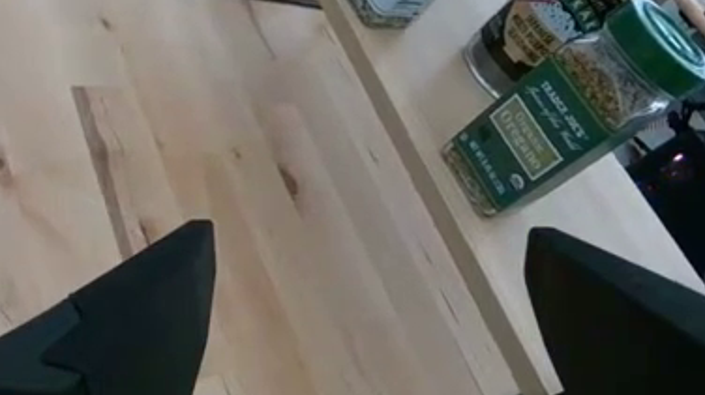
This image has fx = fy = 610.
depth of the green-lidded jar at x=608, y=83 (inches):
9.3
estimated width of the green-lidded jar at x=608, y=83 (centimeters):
4.5
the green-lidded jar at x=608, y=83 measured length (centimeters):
10.9
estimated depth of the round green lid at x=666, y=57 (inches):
8.7
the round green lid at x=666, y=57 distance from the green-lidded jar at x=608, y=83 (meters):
0.022
